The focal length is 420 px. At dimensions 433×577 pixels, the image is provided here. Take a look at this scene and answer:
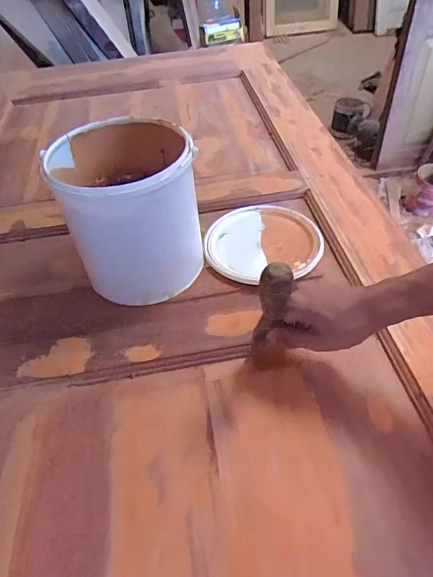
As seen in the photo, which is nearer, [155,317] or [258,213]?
[155,317]

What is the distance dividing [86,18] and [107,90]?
20.75 inches

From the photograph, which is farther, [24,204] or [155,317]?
[24,204]

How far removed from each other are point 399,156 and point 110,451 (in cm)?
231.4

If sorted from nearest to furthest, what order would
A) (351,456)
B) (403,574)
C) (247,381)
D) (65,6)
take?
(403,574), (351,456), (247,381), (65,6)

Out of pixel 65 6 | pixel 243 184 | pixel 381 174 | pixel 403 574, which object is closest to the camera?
pixel 403 574

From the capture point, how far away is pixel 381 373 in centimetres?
47.7

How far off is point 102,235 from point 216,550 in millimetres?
356

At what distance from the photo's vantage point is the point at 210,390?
0.49m

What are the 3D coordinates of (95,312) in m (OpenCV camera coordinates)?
(-0.168, 0.033, 0.581)

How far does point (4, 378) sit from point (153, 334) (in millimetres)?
189

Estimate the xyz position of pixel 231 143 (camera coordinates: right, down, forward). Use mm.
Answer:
(32, -307, 887)

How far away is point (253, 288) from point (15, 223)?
1.425 feet

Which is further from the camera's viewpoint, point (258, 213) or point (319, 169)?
point (319, 169)

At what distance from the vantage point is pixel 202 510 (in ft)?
1.33

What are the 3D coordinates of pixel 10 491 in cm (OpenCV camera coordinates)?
(-20.9, 20.6, 42.6)

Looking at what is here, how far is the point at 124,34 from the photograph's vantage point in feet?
5.28

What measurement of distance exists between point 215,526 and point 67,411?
212 mm

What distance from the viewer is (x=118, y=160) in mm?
597

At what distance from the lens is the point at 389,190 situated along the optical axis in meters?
2.26

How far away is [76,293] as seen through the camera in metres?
0.60

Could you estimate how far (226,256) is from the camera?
2.043 feet

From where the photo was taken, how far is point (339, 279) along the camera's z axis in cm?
58.0
